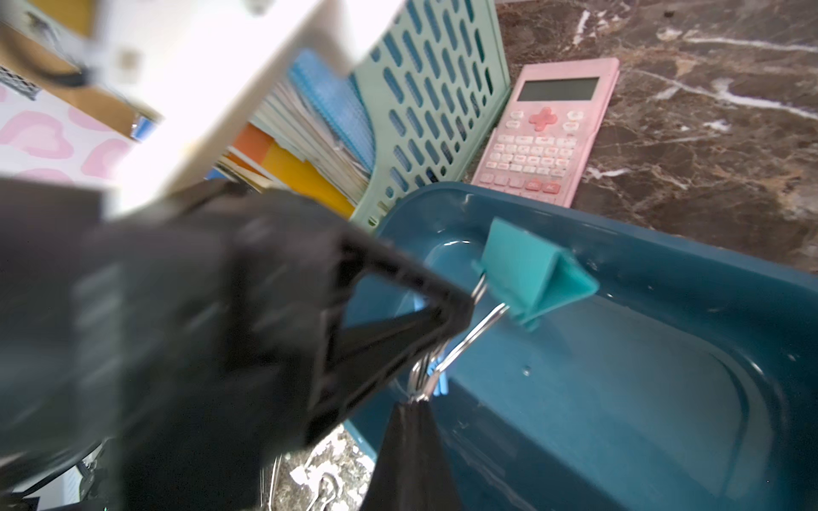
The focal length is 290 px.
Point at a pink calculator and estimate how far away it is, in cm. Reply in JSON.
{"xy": [538, 150], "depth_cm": 23.4}
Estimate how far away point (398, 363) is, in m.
0.10
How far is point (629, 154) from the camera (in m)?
0.21
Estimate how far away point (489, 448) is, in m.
0.19
